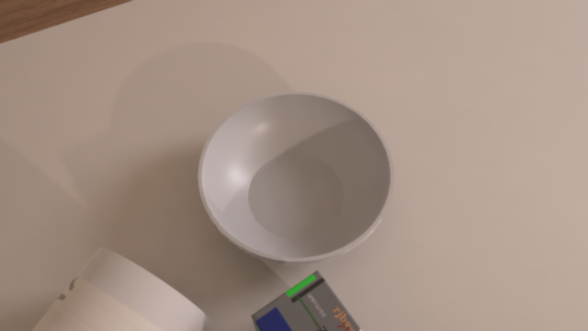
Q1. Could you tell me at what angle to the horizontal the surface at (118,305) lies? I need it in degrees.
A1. About 9 deg

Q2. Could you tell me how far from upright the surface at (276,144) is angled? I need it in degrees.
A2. About 55 deg

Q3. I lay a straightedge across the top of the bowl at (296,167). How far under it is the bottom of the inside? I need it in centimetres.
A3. About 3.0 centimeters

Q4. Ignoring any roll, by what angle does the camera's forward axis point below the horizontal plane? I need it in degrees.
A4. About 59 deg

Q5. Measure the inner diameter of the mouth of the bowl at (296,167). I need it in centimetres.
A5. About 9.8 centimeters

